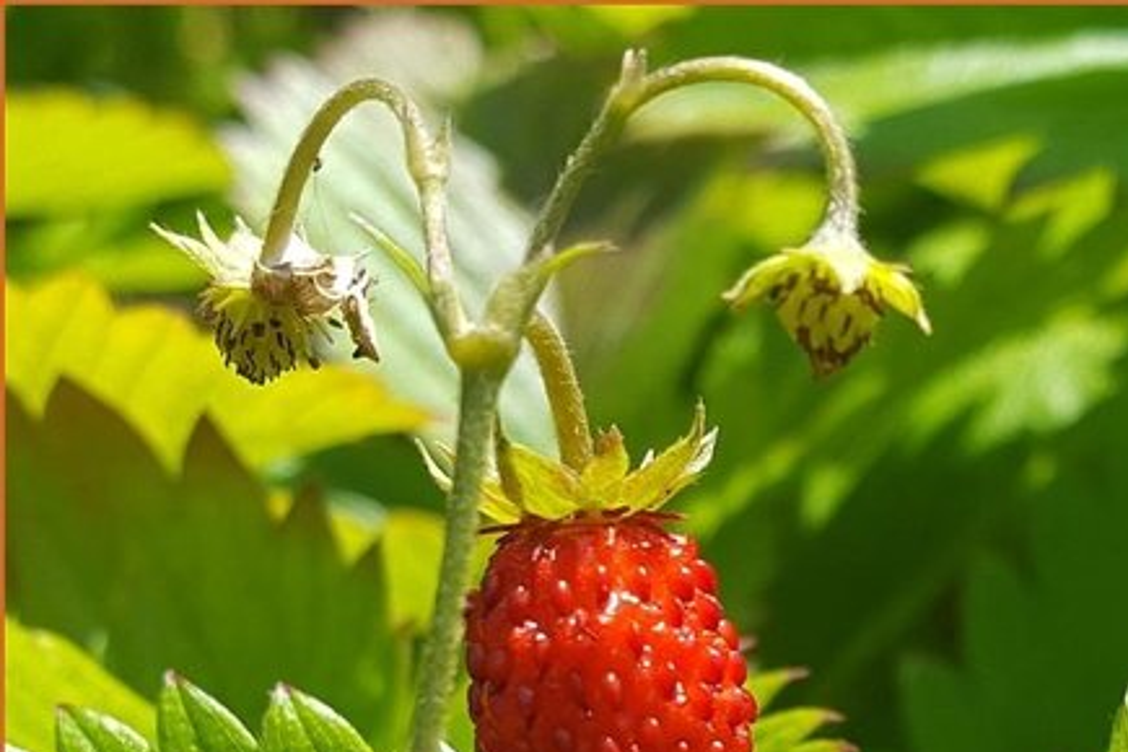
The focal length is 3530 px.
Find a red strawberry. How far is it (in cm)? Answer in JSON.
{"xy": [610, 701], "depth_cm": 14.7}
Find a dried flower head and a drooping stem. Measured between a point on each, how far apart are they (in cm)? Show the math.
Dried flower head: pixel (276, 302), depth ≈ 14.0 cm
Drooping stem: pixel (628, 105), depth ≈ 13.6 cm
Offset in the image plane ≈ 1.6 cm
Depth offset = 14.0 - 13.6 = 0.4 cm
Total distance = √(offset in the image plane² + depth offset²) = √(1.6² + 0.4²) = 1.6 cm
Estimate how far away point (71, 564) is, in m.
0.217
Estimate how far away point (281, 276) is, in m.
0.140
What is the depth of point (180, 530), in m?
0.214
